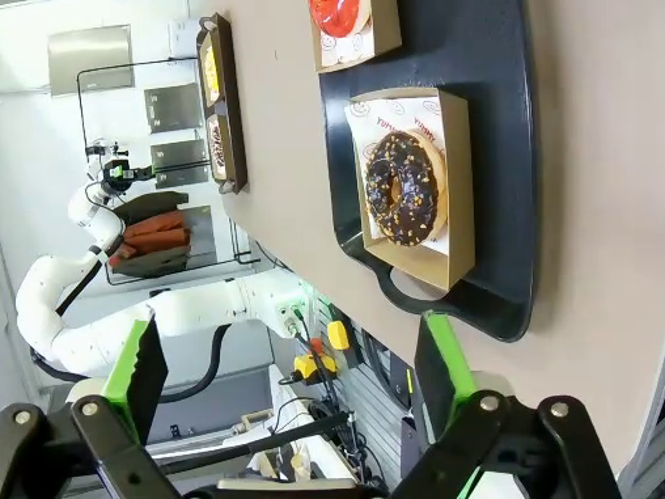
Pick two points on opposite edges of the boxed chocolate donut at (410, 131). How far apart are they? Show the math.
Physical span ~ 15.0 cm
Edges: (405, 88), (418, 278)
Span in the image = sqrt((418 - 405)**2 + (278 - 88)**2) = 190 px
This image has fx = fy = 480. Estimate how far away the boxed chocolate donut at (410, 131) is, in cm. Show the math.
Distance from the camera = focal length * physical span / span in the image = 480 * 15.0 / 190 = 37.9 cm
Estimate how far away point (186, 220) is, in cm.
448.7
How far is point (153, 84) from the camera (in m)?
4.35
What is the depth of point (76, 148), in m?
4.21
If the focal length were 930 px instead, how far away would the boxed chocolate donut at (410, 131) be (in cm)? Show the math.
Distance from the camera = focal length * physical span / span in the image = 930 * 15.0 / 190 = 73.4 cm
